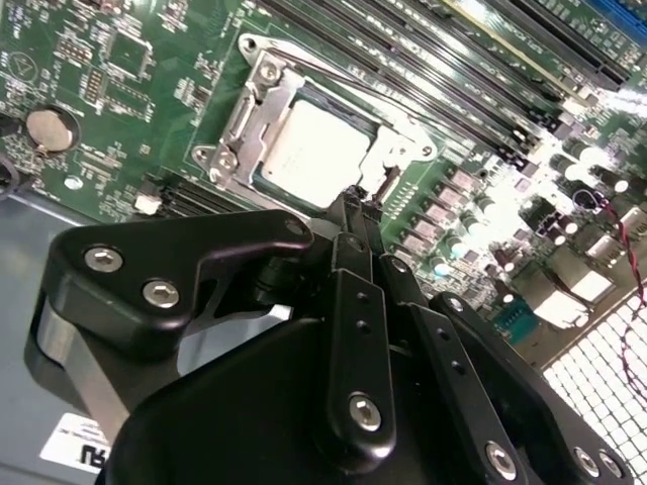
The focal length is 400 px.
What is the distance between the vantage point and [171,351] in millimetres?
72

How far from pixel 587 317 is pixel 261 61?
0.20 meters

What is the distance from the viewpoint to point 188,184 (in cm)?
20.1

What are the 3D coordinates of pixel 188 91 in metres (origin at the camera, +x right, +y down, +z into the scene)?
(-0.061, -0.068, 0.182)

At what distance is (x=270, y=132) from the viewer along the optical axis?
7.25 inches

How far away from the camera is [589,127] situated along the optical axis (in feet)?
0.62

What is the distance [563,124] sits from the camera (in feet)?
0.56

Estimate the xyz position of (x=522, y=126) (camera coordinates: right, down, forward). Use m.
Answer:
(0.093, -0.053, 0.184)

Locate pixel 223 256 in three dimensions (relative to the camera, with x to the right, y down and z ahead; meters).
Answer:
(-0.022, 0.004, 0.090)

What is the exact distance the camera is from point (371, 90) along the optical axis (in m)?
0.18

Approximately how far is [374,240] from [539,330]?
0.15 meters

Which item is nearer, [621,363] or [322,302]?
[322,302]

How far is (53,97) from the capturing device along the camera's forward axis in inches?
7.22

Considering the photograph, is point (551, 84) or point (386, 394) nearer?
point (386, 394)

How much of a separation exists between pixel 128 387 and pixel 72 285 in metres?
0.02

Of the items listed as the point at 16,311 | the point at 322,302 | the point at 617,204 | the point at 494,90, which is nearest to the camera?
the point at 322,302

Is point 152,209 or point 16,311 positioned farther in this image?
point 152,209

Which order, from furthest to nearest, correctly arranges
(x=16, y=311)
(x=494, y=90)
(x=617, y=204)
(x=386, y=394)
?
1. (x=617, y=204)
2. (x=494, y=90)
3. (x=16, y=311)
4. (x=386, y=394)

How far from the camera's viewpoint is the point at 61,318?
2.76 inches

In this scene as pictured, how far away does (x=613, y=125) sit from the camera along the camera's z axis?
188mm

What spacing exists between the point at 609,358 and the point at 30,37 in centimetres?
30.1

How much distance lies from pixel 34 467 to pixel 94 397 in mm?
85

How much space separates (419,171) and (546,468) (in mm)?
145
